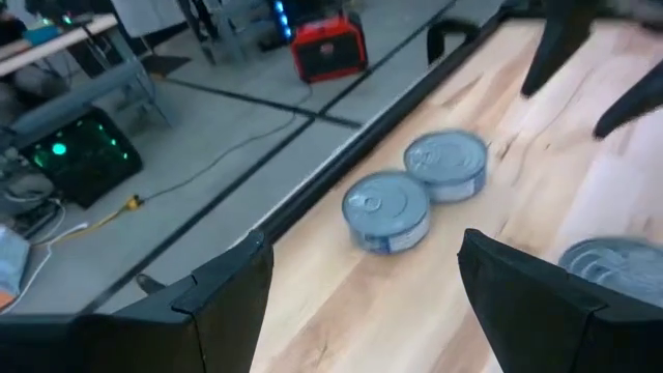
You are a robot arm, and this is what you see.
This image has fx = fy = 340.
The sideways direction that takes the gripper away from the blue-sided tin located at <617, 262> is left.
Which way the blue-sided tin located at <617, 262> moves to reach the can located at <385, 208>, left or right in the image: left.
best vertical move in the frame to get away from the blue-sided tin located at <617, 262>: up
